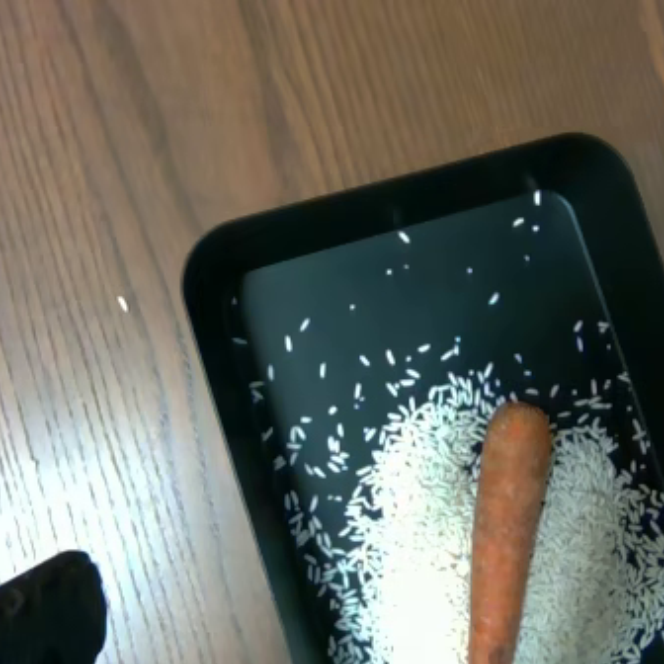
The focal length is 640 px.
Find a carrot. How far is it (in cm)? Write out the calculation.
Pixel: (518, 435)
Edges: (473, 553), (530, 562)
Size in the image = √((530 - 473)² + (562 - 553)²) = 58 px
Real size ≈ 2.3 cm
Depth = focal length · real size / size in the image = 640 · 2.3 / 58 = 25.4 cm
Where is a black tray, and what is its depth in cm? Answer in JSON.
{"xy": [311, 257], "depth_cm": 28.1}
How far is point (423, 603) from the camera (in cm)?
27.3
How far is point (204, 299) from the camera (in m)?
0.259
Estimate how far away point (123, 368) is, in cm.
27.0
